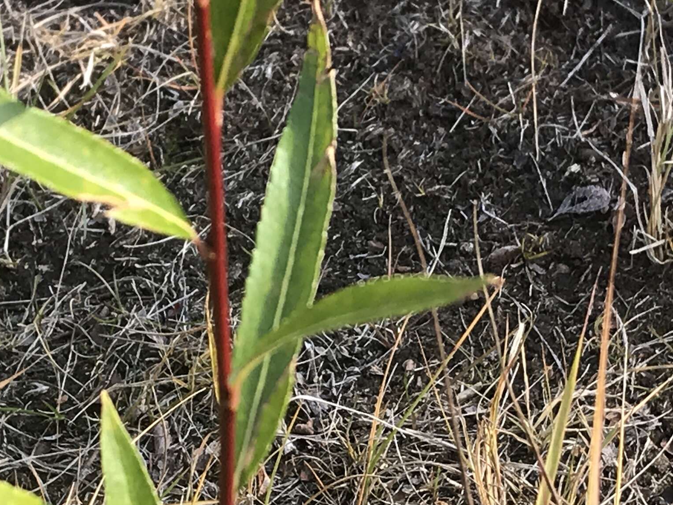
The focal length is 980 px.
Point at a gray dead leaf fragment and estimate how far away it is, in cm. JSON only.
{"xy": [585, 200], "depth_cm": 32.7}
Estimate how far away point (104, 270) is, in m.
0.324
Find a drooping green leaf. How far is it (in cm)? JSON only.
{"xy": [288, 248], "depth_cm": 15.4}
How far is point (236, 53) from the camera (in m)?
0.134
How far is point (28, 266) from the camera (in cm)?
32.3
